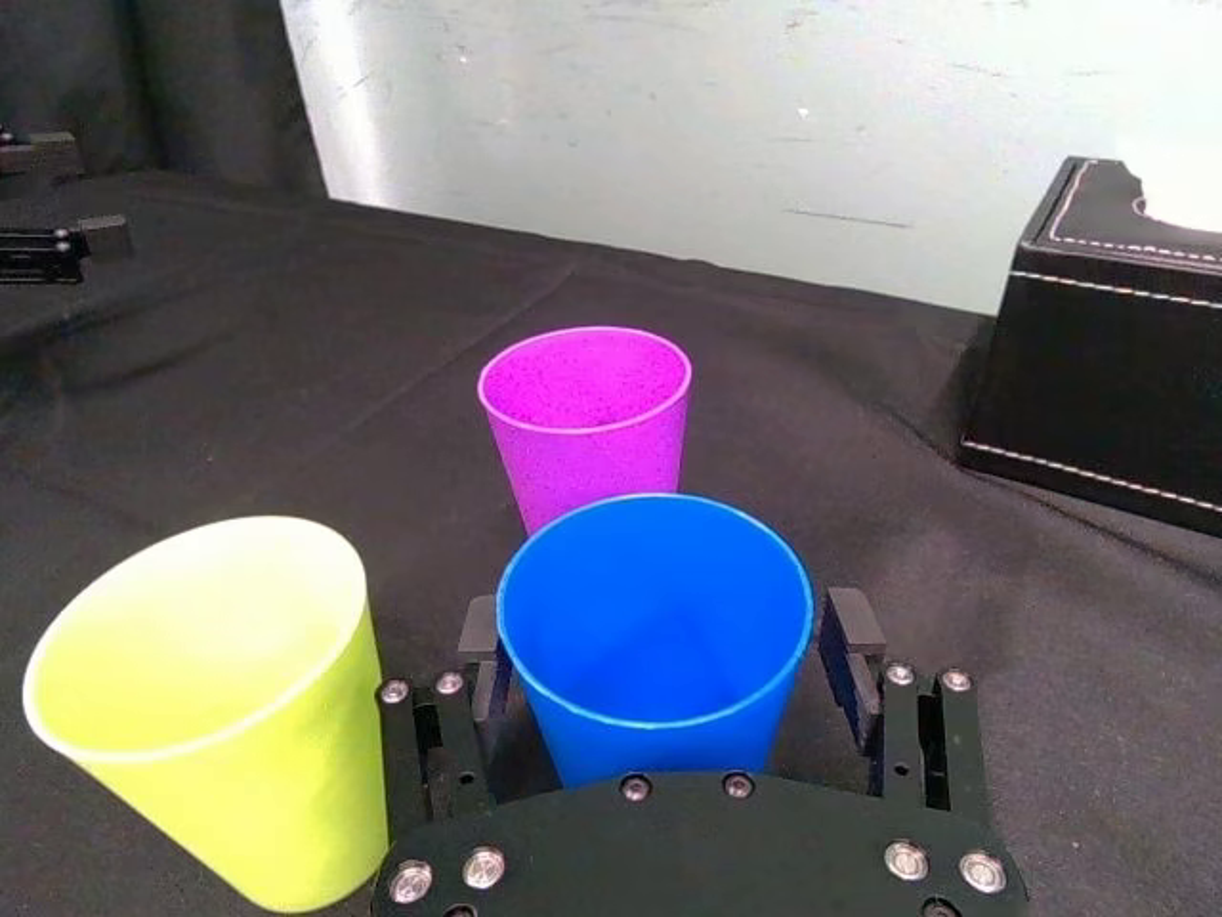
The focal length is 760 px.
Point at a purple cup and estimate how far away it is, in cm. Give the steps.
Location: (587, 432)
Edges: (495, 445), (688, 389)
Span in pixels = sqrt((688 - 495)^2 + (445 - 389)^2) = 201 px
Real span ≈ 5.6 cm
Distance from the camera = focal length * real span / span in pixels = 760 * 5.6 / 201 = 21.2 cm
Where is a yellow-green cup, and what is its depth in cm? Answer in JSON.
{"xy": [212, 707], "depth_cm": 18.4}
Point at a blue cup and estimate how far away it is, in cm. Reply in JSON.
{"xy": [653, 631], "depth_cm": 19.6}
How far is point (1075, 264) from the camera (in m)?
0.25
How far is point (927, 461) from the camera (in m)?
0.31
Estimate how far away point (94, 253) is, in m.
0.34
